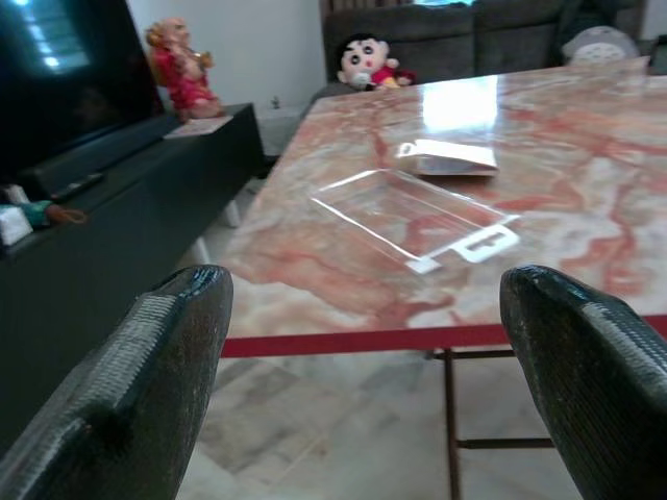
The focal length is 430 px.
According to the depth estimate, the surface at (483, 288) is 30 cm from the camera.
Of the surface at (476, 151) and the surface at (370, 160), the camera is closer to the surface at (476, 151).
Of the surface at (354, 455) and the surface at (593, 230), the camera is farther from the surface at (354, 455).
